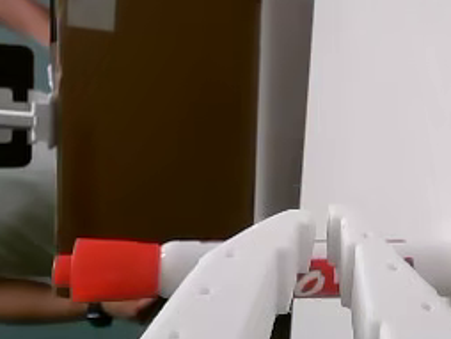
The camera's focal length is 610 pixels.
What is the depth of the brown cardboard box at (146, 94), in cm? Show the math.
Real size ≈ 21.5 cm
Endpoints: (59, 94), (256, 94)
Apparent size = 256 − 59 = 197 px
Distance = focal length × real size / apparent size = 610 × 21.5 / 197 = 66.6 cm
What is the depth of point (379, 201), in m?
0.266
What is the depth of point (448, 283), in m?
0.191
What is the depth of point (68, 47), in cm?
66.0
